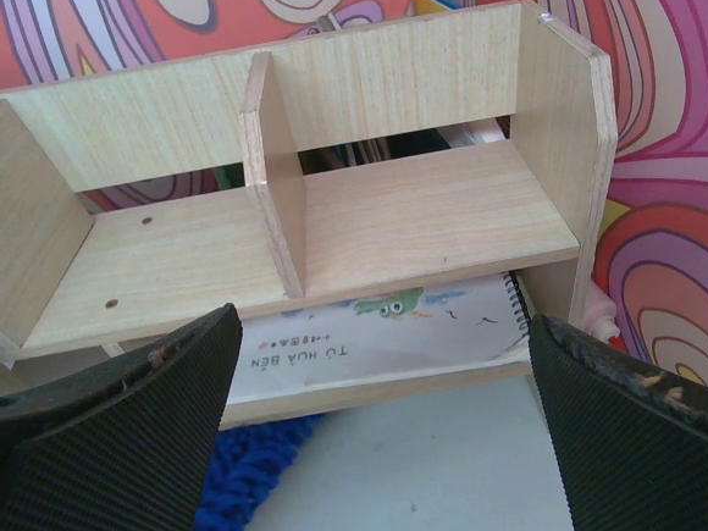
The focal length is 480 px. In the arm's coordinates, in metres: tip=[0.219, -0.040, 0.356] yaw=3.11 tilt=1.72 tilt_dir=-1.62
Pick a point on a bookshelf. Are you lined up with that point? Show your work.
Bookshelf: pixel (291, 241)
Spot straight below the gripper: (416, 473)
Gap right in the image: about -0.068 m
Gap up in the image: about 0.130 m
Image right, in the arm's axes = (cos(yaw), sin(yaw)) = (cos(3.11), sin(3.11)) = (-1.000, 0.032)
Image up, in the arm's axes = (-sin(yaw), cos(yaw)) = (-0.032, -1.000)
Move = gap right * image right + gap up * image up = -0.068 * (-1.000, 0.032) + 0.130 * (-0.032, -1.000) = (0.064, -0.132) m
Goal = tip + move = (0.219, -0.040) + (0.064, -0.132) = (0.283, -0.172) m
Length of the move = sqrt(0.064^2 + (-0.132)^2) = 0.147 m
Lined up (within 0.02 m)? 0.147 >= 0.02, so no
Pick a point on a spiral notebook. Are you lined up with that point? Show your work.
Spiral notebook: pixel (457, 326)
Spot straight below the gripper: (416, 473)
Gap right in the image: about 0.032 m
Gap up in the image: about 0.174 m
Image right, in the arm's axes = (cos(yaw), sin(yaw)) = (cos(3.11), sin(3.11)) = (-1.000, 0.032)
Image up, in the arm's axes = (-sin(yaw), cos(yaw)) = (-0.032, -1.000)
Move = gap right * image right + gap up * image up = 0.032 * (-1.000, 0.032) + 0.174 * (-0.032, -1.000) = (-0.038, -0.173) m
Goal = tip + move = (0.219, -0.040) + (-0.038, -0.173) = (0.181, -0.213) m
Length of the move = sqrt((-0.038)^2 + (-0.173)^2) = 0.177 m
Lined up (within 0.02 m)? 0.177 >= 0.02, so no
